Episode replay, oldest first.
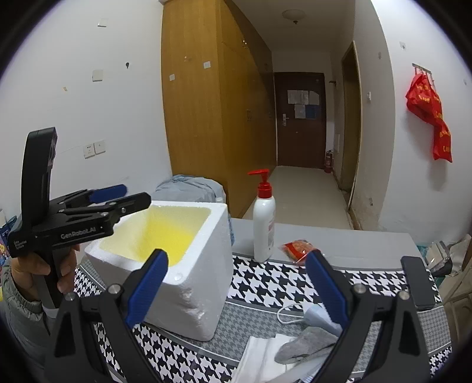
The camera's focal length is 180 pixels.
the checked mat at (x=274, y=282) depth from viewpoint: 32.6cm
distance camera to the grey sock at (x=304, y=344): 17.7cm
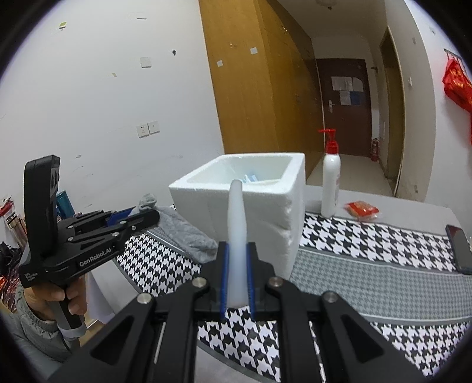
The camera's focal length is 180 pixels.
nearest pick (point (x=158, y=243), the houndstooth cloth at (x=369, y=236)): the houndstooth cloth at (x=369, y=236)
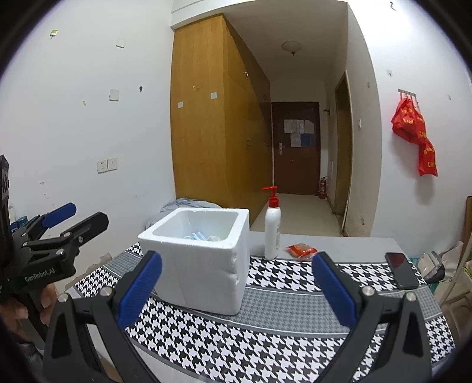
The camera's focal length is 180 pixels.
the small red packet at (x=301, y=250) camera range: 46.6cm
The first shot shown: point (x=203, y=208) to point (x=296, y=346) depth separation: 11.6cm
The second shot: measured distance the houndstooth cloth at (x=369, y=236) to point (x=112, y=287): 55.0cm
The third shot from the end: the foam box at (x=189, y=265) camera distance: 17.2cm
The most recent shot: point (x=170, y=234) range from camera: 36.4cm
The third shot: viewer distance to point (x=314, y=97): 313.0cm
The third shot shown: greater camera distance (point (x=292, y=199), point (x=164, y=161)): point (x=292, y=199)
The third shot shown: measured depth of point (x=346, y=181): 241.2cm
